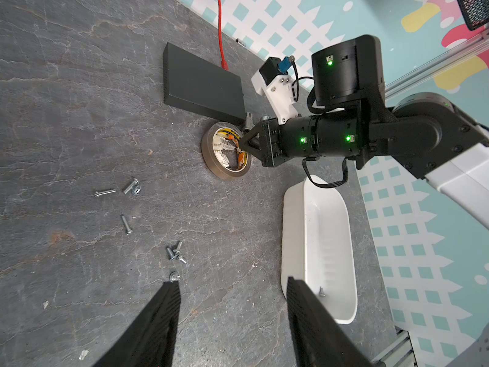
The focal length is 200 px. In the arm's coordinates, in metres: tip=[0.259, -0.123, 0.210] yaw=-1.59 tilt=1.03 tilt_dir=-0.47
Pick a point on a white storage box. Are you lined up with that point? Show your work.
White storage box: pixel (318, 256)
Spot straight below the gripper: (133, 283)
Offset right in the picture ≈ 0.379 m
Offset up in the picture ≈ 0.041 m
Picture right, in the arm's axes = (cos(yaw), sin(yaw)) = (cos(-1.59), sin(-1.59)) = (-0.019, -1.000)
Picture up, in the arm's axes = (-sin(yaw), cos(yaw)) = (1.000, -0.019)
Move = offset right × picture right + offset up × picture up = 0.379 × (-0.019, -1.000) + 0.041 × (1.000, -0.019) = (0.034, -0.380) m
Target = tip + move = (0.259, -0.123) + (0.034, -0.380) = (0.293, -0.503) m
Distance to move = √(0.034² + (-0.380)²) = 0.382 m
Lined up (within 0.02 m)? 0.382 ≥ 0.02, so no
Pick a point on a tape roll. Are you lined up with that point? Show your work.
Tape roll: pixel (216, 144)
Spot straight below the gripper: (133, 283)
Offset right in the picture ≈ 0.101 m
Offset up in the picture ≈ 0.209 m
Picture right, in the arm's axes = (cos(yaw), sin(yaw)) = (cos(-1.59), sin(-1.59)) = (-0.019, -1.000)
Picture up, in the arm's axes = (-sin(yaw), cos(yaw)) = (1.000, -0.019)
Move = offset right × picture right + offset up × picture up = 0.101 × (-0.019, -1.000) + 0.209 × (1.000, -0.019) = (0.207, -0.105) m
Target = tip + move = (0.259, -0.123) + (0.207, -0.105) = (0.466, -0.228) m
Distance to move = √(0.207² + (-0.105)²) = 0.232 m
Lined up (within 0.02 m)? 0.232 ≥ 0.02, so no
